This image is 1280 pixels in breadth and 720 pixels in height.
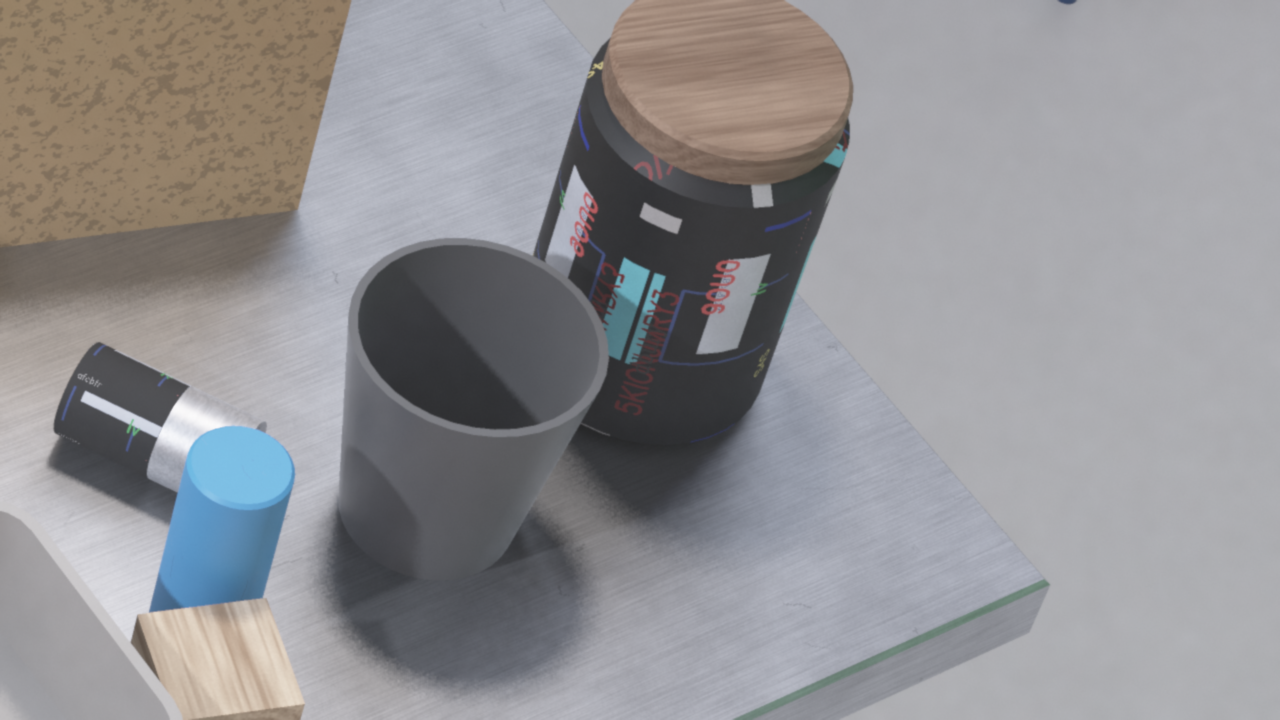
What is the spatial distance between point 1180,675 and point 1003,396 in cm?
20.2

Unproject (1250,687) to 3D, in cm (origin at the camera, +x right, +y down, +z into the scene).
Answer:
(32.4, 17.4, 277.1)

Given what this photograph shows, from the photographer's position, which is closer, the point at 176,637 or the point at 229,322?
the point at 176,637

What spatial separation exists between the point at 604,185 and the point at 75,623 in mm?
228

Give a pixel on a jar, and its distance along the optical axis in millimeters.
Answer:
(696,203), 1663 millimeters

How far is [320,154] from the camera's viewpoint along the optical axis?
1.812 metres

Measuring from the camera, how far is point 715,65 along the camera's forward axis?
1.676 meters

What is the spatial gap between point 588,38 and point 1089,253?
311 mm

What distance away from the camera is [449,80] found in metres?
1.850

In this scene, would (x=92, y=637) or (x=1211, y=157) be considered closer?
(x=92, y=637)

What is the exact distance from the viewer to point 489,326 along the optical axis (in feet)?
5.567

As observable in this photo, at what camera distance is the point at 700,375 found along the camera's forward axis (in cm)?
172.5

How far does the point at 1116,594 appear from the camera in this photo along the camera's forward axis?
9.166 feet

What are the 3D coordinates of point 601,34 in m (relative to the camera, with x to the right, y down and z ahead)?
(-0.022, -0.186, 2.994)

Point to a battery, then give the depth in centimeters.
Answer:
(139, 414), 167.4 centimeters

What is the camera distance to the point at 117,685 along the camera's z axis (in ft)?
5.195

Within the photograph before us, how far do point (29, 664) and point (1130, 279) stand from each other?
4.645 feet

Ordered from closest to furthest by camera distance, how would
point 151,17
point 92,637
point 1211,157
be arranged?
point 92,637, point 151,17, point 1211,157

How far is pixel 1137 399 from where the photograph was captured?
9.497 ft
